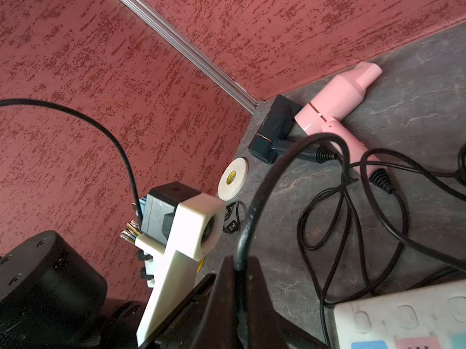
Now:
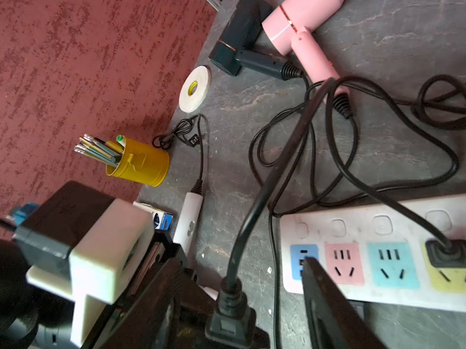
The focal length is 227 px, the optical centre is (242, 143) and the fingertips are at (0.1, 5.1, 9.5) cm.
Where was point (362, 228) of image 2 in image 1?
[438, 315]
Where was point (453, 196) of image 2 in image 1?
out of view
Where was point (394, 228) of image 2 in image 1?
out of view
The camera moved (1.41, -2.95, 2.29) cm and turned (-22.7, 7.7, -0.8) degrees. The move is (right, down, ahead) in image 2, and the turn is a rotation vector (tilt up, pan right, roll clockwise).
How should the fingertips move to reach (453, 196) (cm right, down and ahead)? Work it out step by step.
Match in image 1: out of view, so can't triangulate
Estimated depth ≈ 18.7 cm
Right of the camera ≈ 17.5 cm
Down from the camera ≈ 4.1 cm
From the fingertips = (right, down, depth) - fingertips = (17.5, 4.1, 18.7) - (0.1, 5.1, 9.5) = (17.4, -1.0, 9.2) cm
Between the fingers? no
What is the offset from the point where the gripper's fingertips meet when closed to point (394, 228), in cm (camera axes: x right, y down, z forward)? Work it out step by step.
Match in image 1: out of view, so can't triangulate
Estimated depth ≈ 20.6 cm
Right of the camera ≈ 13.9 cm
Down from the camera ≈ 7.2 cm
From the fingertips = (right, down, depth) - fingertips = (13.9, 7.2, 20.6) - (0.1, 5.1, 9.5) = (13.8, 2.1, 11.1) cm
Between the fingers? no
